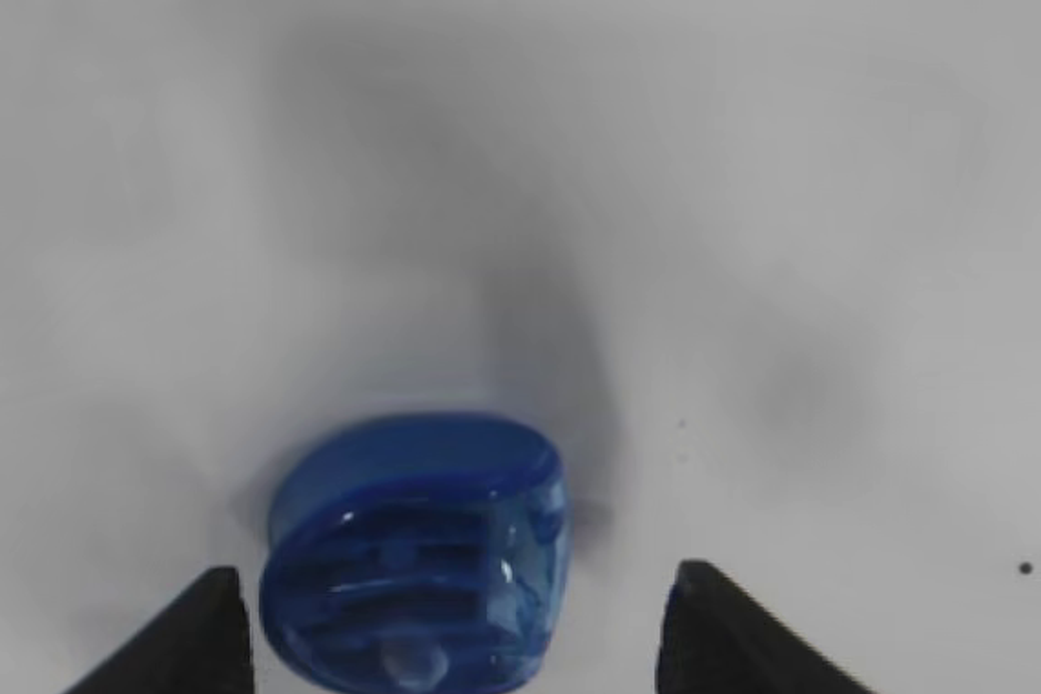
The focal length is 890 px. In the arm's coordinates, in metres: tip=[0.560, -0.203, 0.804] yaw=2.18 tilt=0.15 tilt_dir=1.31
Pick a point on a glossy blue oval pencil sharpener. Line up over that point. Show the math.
Glossy blue oval pencil sharpener: pixel (414, 574)
Where the gripper would land: (452, 589)
Error right in the image ~ -0.006 m
Error up in the image ~ 0.008 m
Image right, in the arm's axes = (cos(yaw), sin(yaw)) = (cos(2.18), sin(2.18)) = (-0.572, 0.820)
Image up, in the arm's axes = (-sin(yaw), cos(yaw)) = (-0.820, -0.572)
Move = error right * image right + error up * image up = -0.006 * (-0.572, 0.820) + 0.008 * (-0.820, -0.572) = (-0.003, -0.009) m
Goal = tip + move = (0.560, -0.203) + (-0.003, -0.009) = (0.557, -0.212) m
Distance to move = sqrt((-0.003)**2 + (-0.009)**2) = 0.009 m
Lined up to begin with (within 0.02 m)? 0.009 < 0.02, so yes
